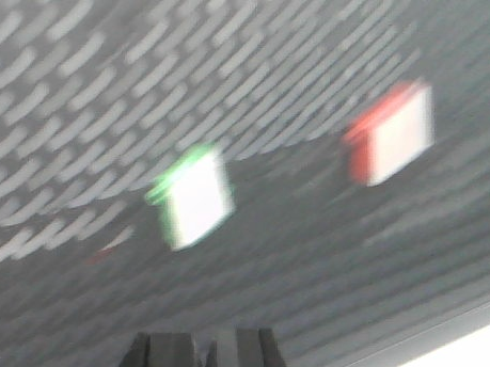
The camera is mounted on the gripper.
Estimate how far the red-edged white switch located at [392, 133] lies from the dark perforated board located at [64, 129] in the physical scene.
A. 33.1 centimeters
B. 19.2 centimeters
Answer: B.
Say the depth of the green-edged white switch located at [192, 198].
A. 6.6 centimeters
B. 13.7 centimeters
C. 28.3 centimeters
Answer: C.
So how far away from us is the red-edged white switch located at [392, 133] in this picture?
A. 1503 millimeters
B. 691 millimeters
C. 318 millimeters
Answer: C.
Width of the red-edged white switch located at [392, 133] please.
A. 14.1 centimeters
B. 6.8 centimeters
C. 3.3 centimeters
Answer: B.
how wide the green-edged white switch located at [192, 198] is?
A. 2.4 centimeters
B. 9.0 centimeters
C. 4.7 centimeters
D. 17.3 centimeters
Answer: C.
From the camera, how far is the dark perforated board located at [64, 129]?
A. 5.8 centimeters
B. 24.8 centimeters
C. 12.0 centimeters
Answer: B.
